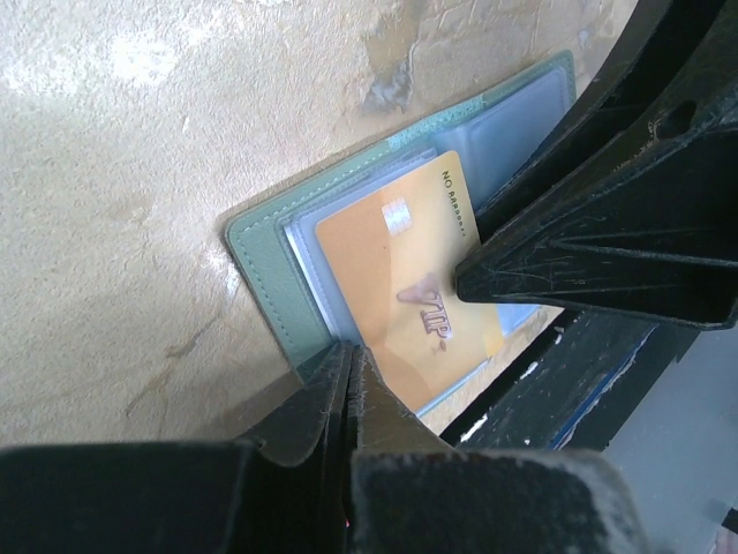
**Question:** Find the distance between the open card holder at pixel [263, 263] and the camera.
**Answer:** 5.0 inches

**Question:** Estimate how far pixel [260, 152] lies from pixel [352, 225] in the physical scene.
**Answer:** 1.3 inches

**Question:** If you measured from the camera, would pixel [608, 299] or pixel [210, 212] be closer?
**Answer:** pixel [210, 212]

